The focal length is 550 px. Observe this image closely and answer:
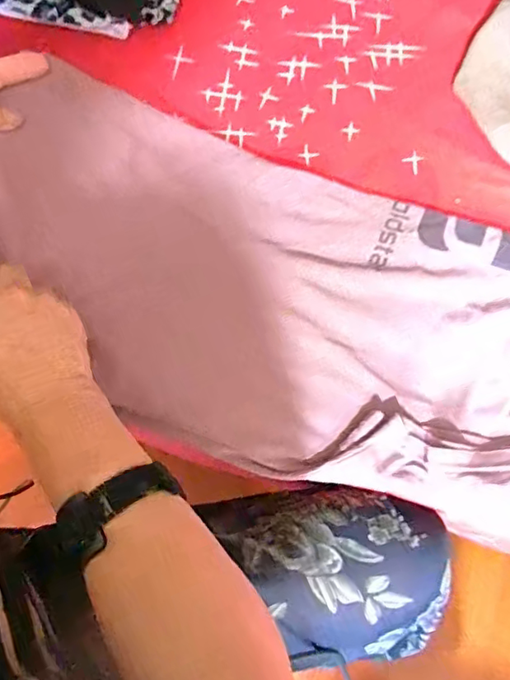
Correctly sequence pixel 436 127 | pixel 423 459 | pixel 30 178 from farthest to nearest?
pixel 436 127
pixel 30 178
pixel 423 459

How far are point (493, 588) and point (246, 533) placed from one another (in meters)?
1.024

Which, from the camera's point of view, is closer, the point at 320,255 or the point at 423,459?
the point at 423,459

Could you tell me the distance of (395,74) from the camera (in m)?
0.515

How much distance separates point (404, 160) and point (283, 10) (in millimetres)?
184

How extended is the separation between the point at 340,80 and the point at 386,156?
8.6 cm

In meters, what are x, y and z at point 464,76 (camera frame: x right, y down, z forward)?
(0.175, -0.220, 0.505)

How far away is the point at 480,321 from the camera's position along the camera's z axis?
17.10 inches

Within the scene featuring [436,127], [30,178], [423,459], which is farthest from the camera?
[436,127]

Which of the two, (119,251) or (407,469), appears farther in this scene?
(119,251)

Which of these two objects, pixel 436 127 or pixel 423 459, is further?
pixel 436 127

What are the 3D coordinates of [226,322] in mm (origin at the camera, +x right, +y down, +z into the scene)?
(-24, -10, 432)

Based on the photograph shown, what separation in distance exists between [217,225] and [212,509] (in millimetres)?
222

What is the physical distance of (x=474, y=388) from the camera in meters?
0.419

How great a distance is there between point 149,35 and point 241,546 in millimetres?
448

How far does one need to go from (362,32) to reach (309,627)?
50.4 centimetres

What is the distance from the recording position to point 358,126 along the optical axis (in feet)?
1.624

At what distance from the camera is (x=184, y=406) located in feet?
1.354

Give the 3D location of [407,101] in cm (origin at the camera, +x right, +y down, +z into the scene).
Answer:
(12.8, -20.0, 50.4)

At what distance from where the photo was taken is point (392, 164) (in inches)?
19.06

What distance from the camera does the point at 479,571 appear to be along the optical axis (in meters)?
1.215

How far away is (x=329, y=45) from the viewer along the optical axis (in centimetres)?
52.3

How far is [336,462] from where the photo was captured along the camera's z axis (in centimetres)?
39.0
